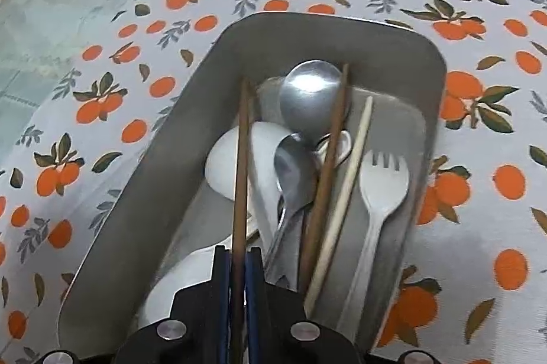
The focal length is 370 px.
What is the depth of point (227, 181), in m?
0.187
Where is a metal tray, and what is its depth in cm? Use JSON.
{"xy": [427, 65], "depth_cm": 16.0}
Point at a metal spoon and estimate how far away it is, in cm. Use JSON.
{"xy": [312, 99], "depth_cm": 20.0}
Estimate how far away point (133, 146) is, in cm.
24.9
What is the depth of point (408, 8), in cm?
24.2
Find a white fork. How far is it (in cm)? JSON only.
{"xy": [381, 178], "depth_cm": 16.3}
